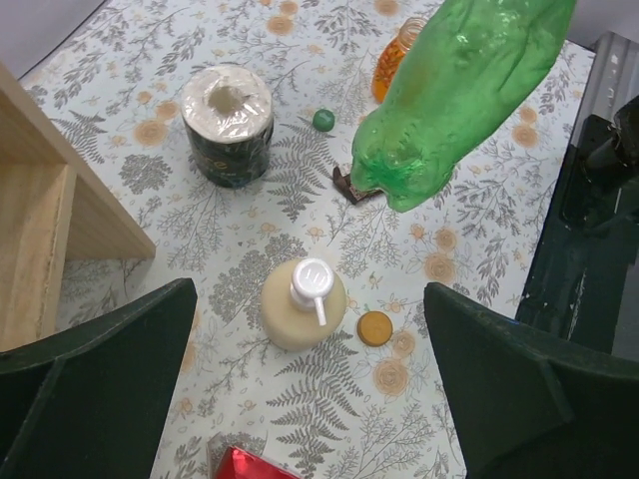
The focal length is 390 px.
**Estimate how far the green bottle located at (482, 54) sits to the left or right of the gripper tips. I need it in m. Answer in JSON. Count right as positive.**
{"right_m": 0.071}

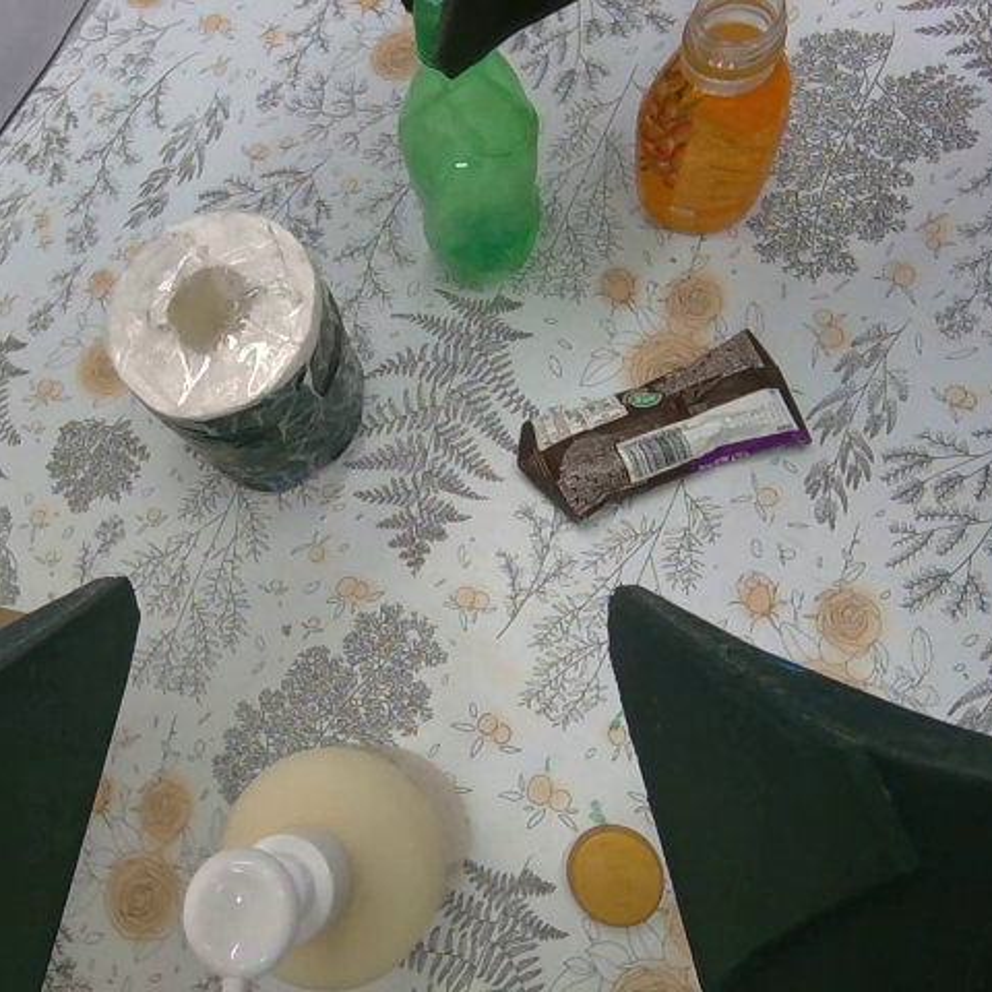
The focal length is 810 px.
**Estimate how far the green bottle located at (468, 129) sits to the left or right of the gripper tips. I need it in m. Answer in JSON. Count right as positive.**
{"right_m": 0.038}

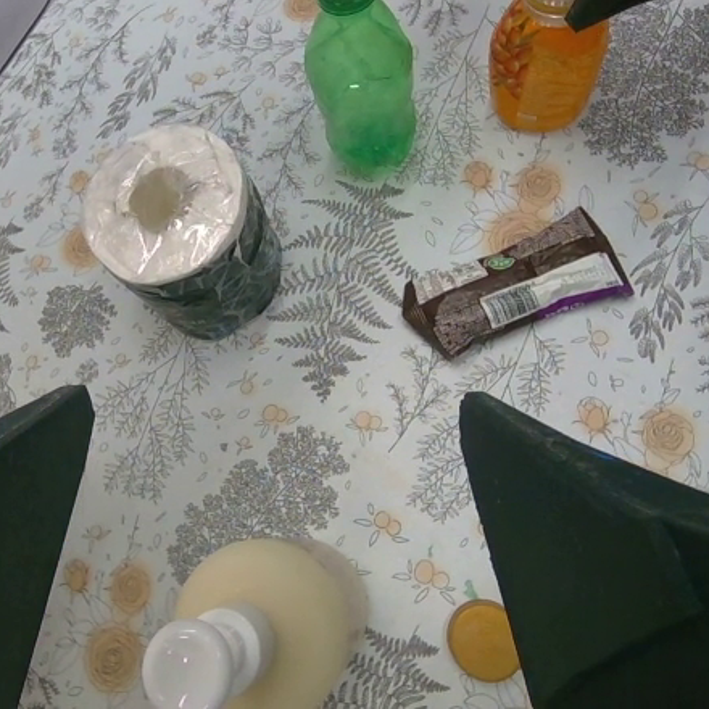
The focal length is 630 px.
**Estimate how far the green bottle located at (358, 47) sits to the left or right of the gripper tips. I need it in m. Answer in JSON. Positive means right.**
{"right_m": 0.042}

